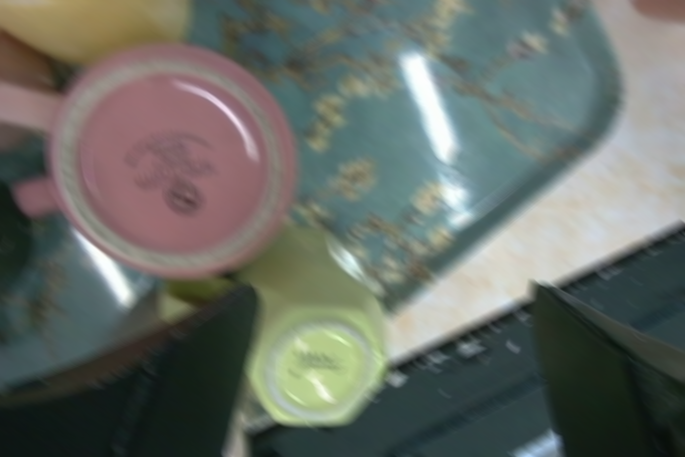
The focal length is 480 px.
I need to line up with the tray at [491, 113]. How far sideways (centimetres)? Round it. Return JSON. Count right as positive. {"right_cm": 7}
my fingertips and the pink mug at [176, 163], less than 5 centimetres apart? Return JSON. {"value": false}
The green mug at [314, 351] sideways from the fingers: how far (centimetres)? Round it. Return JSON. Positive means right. {"right_cm": -3}
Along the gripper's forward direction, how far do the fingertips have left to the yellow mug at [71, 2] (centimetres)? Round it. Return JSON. {"value_cm": 9}
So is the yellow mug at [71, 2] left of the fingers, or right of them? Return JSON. {"value": "left"}
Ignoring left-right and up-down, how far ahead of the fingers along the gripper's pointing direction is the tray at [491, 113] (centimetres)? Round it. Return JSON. {"value_cm": 19}
